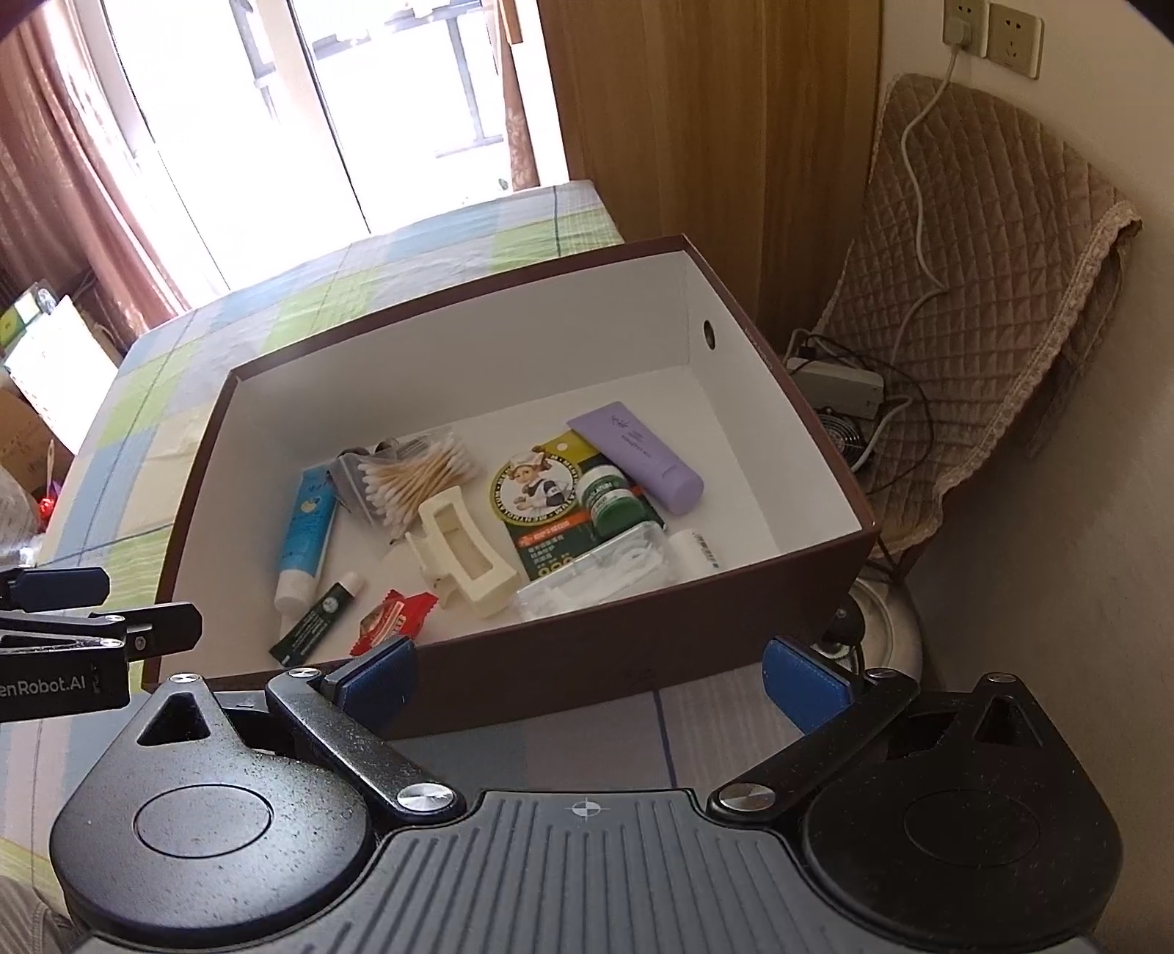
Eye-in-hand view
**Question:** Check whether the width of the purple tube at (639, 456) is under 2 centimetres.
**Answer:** No

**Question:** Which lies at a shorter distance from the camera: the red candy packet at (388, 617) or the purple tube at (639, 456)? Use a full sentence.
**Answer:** In this photo, of the red candy packet at (388, 617) and the purple tube at (639, 456), the one closer to the camera is the red candy packet.

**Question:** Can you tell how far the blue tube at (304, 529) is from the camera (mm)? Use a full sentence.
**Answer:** Measured from the camera, the blue tube at (304, 529) is 364 millimetres away.

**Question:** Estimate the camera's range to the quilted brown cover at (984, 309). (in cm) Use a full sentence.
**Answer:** From where the picture was taken, the quilted brown cover at (984, 309) is about 48.7 centimetres away.

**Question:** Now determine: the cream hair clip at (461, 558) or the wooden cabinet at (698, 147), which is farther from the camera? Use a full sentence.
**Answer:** Comparing the wooden cabinet at (698, 147) and the cream hair clip at (461, 558), the more distant object is the wooden cabinet.

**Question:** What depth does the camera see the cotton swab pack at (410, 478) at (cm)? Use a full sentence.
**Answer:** Measured from the camera, the cotton swab pack at (410, 478) is 35.7 centimetres away.

